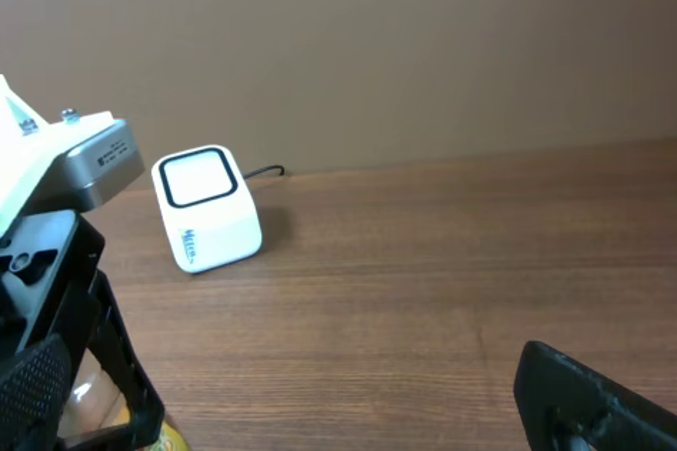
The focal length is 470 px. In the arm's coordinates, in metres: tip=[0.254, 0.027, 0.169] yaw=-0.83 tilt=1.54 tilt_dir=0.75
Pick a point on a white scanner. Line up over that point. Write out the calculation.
White scanner: at (206, 209)
Spot straight below the gripper: below the image
Gap right in the image ≈ -0.106 m
Gap up in the image ≈ 0.327 m
Image right, in the arm's axes = (cos(yaw), sin(yaw)) = (cos(-0.83), sin(-0.83)) = (0.675, -0.738)
Image up, in the arm's axes = (-sin(yaw), cos(yaw)) = (0.738, 0.675)
Move = gap right × image right + gap up × image up = -0.106 × (0.675, -0.738) + 0.327 × (0.738, 0.675) = (0.170, 0.299) m
New position = tip + move = (0.254, 0.027) + (0.170, 0.299) = (0.424, 0.326) m
Distance to move = √(0.170² + 0.299²) = 0.344 m
Lined up already (within 0.02 m)? 0.344 ≥ 0.02, so no
